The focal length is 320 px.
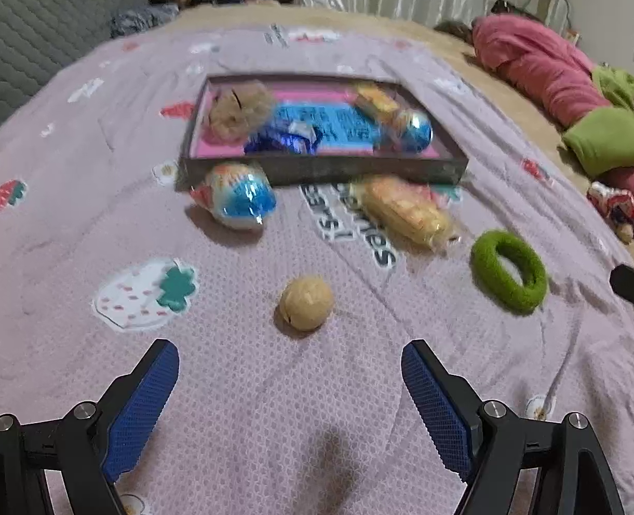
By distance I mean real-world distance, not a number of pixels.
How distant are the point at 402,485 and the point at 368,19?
154.5 cm

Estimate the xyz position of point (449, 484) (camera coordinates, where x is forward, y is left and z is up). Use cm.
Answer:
(13.7, -7.8, -12.8)

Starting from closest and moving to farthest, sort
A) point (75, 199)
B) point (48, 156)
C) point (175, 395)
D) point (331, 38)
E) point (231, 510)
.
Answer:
point (231, 510), point (175, 395), point (75, 199), point (48, 156), point (331, 38)

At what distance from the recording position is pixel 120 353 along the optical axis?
0.167 meters

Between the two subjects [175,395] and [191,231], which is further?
[191,231]

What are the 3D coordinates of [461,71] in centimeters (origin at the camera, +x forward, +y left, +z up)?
(72.6, -41.8, 51.8)

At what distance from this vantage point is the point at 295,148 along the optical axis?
0.304 metres

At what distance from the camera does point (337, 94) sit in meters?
0.454

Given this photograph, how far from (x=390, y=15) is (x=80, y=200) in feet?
9.419

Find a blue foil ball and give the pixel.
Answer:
(415, 129)

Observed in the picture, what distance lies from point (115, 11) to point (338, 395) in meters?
1.437

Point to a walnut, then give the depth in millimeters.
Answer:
(306,303), 194 millimeters

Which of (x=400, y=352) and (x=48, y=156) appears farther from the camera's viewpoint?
(x=48, y=156)

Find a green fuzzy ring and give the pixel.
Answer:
[509, 272]

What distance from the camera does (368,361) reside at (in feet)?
0.620

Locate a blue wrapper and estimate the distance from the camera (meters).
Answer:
[285,139], 0.307 meters

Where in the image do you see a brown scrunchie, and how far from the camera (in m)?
(241,111), 0.329 m

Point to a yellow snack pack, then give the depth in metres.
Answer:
[376, 100], 0.400 metres

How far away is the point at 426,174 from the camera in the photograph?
0.328 m

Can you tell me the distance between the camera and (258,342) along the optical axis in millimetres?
191

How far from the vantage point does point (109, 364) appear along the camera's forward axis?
16.1 cm

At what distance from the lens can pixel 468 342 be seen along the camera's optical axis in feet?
0.655

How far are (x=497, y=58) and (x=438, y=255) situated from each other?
905mm
